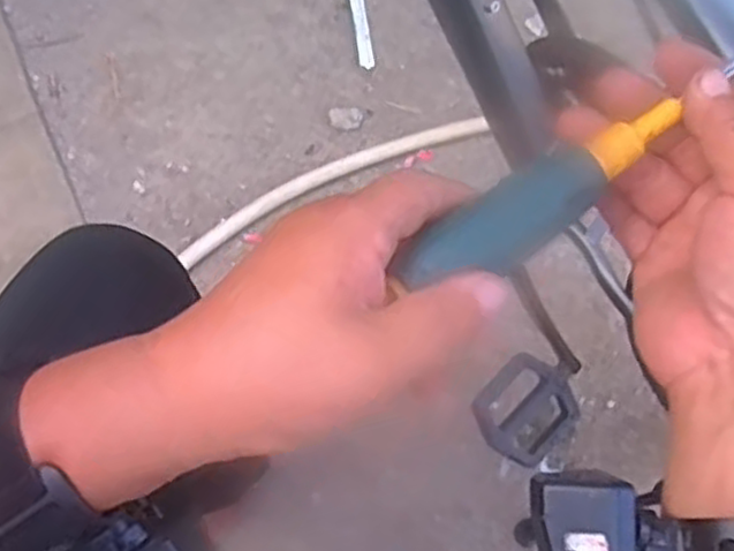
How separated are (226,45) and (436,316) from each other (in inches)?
32.65

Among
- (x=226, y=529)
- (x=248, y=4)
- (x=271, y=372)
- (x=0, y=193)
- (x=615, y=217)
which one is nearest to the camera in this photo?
(x=271, y=372)

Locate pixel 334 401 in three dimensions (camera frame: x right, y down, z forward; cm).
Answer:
(-1.1, 4.3, 27.2)

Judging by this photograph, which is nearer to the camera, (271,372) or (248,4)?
(271,372)

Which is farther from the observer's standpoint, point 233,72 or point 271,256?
point 233,72

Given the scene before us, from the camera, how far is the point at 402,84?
40.76 inches

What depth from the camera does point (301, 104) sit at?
39.91 inches

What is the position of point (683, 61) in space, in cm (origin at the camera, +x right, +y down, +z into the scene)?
(12.3, -8.3, 30.9)

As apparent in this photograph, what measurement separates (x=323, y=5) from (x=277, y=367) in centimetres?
89.1

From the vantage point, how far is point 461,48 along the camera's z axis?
1.909ft

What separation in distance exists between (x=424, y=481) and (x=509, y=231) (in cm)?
60.1

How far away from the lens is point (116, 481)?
0.271 metres

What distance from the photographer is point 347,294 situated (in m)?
0.268

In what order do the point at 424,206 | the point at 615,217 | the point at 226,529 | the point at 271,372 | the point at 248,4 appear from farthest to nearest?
the point at 248,4 → the point at 226,529 → the point at 615,217 → the point at 424,206 → the point at 271,372

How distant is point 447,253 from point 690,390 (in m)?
0.098

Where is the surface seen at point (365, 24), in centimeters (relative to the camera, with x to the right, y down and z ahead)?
(-0.2, -33.7, 105.8)

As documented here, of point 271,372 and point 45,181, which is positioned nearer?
point 271,372

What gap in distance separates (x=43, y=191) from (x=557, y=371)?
62.4 centimetres

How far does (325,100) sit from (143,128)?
233 millimetres

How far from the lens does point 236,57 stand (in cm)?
101.5

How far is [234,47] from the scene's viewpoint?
101.9 cm

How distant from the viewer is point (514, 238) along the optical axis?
0.978 ft

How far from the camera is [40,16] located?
3.362ft
